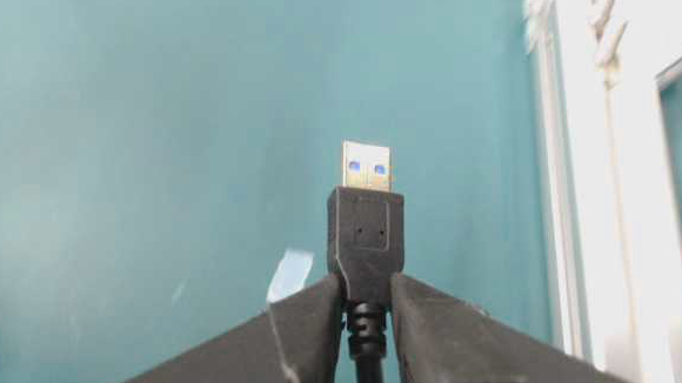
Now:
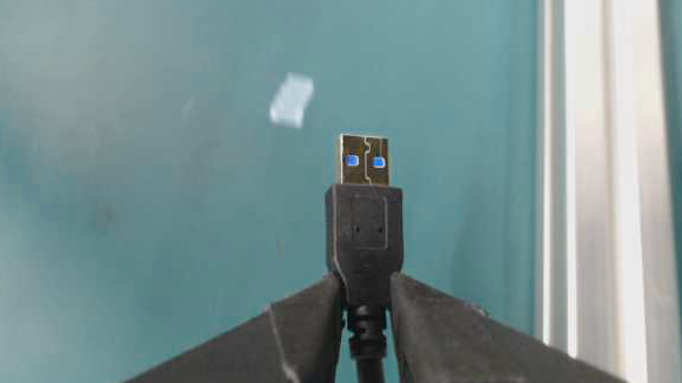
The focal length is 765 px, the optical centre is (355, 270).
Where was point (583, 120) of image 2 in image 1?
[610, 296]
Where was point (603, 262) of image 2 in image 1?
out of view
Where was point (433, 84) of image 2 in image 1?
[441, 251]
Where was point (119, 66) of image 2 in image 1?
[101, 242]
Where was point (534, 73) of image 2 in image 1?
[547, 235]
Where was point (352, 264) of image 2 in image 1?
moved
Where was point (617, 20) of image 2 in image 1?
[634, 184]
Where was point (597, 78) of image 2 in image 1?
[620, 247]
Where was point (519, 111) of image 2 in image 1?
[534, 278]
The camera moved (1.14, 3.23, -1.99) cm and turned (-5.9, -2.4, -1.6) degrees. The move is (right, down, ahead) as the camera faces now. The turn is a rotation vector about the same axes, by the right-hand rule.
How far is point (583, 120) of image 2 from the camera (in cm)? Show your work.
In image 1: (610, 296)
Lens distortion: small
Corrected for the turn = (610, 296) rotated by (5.9, 2.4, 1.6) degrees = (647, 225)
Parallax in y = 225 − 120 = 105 px
Pixels from centre = 225 − 270 = -45 px
Depth = (focal length × move down − pixels from centre × move ahead) / parallax = (765 × 3.23 − (-45) × (-1.99)) / 105 = (2470.95 − 89.55) / 105 = 2381.4 / 105 = 22.7 cm
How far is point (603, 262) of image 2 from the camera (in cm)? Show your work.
In image 1: out of view, so can't triangulate
Estimated depth ≈ 20.6 cm
